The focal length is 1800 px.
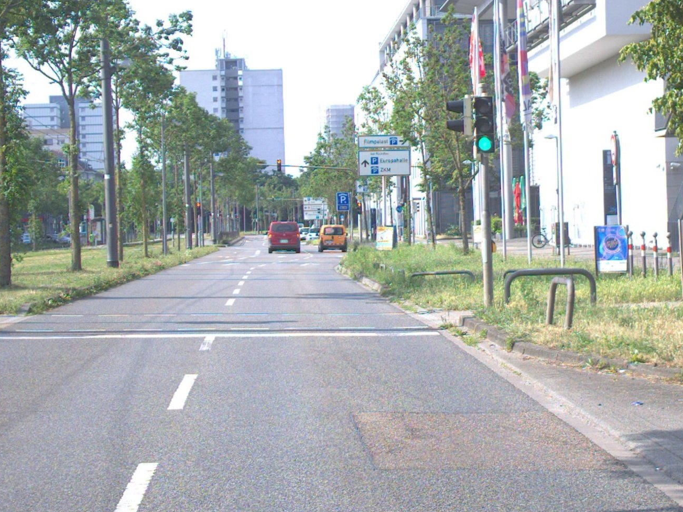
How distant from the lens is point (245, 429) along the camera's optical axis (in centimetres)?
1278

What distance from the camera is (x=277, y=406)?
14382mm

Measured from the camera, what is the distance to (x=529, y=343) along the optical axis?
61.4 feet

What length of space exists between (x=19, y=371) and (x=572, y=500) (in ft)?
29.6

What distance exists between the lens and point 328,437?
40.4 ft

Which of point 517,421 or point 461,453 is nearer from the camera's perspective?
point 461,453

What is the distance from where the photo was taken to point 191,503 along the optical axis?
9.50 m

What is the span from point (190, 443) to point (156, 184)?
6262cm

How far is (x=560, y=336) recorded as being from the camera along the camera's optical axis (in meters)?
18.9

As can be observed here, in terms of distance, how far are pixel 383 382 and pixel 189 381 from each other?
69.5 inches

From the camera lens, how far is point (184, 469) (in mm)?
10810

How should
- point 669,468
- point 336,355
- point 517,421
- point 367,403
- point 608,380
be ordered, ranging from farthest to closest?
1. point 336,355
2. point 608,380
3. point 367,403
4. point 517,421
5. point 669,468

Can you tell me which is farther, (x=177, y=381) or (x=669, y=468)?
(x=177, y=381)

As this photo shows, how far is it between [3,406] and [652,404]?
16.8 ft

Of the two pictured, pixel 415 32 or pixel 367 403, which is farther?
pixel 415 32

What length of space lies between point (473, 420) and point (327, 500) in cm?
401

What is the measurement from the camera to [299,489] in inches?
399

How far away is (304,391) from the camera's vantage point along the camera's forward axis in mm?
15409

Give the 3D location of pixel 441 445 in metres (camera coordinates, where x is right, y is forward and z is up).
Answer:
(0.66, 11.98, -1.25)

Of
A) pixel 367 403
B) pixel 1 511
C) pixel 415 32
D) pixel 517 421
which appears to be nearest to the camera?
pixel 1 511

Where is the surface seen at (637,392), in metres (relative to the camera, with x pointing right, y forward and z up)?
(2.42, 14.67, -1.11)

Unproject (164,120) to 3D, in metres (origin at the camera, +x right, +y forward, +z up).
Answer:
(-7.30, 74.03, 5.53)

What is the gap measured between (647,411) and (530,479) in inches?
135
